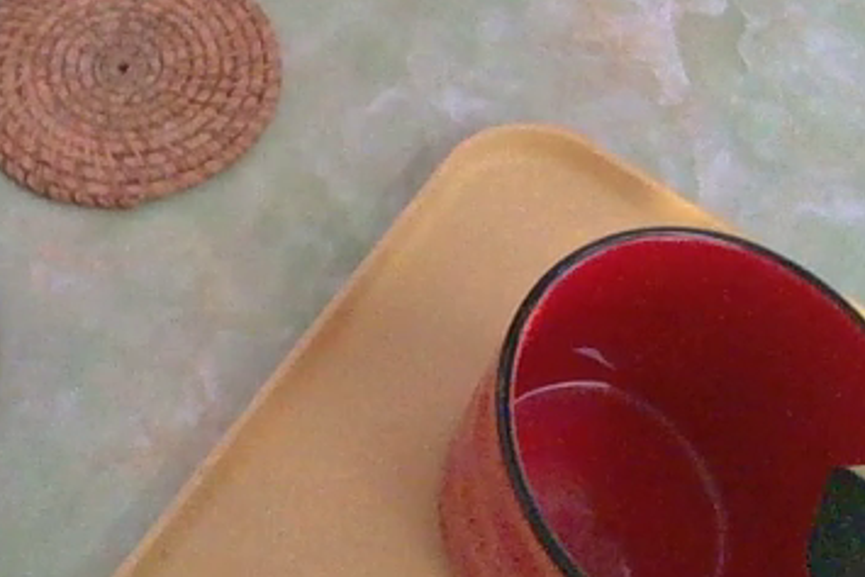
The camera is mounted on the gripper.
(1) Tapping the red cup on its right edge sends it which way, away from the centre or toward the centre of the image?
A) away from the centre B) toward the centre
Solution: B
(2) In normalised coordinates running from -1 at the right edge to +1 at the left edge, is the red cup's horizontal coordinate negative or positive?
A) positive B) negative
Solution: B
(3) A puck slides from the brown coaster seen at x=108, y=93 horizontally toward the right border of the image. Will it go over the image's central vertical line?
A) no B) yes
Solution: B
